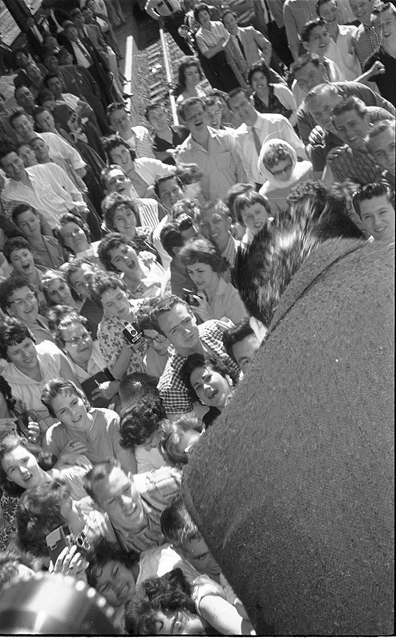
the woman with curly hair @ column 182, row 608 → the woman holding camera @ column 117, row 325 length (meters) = 1.19
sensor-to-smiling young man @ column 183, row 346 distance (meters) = 4.72
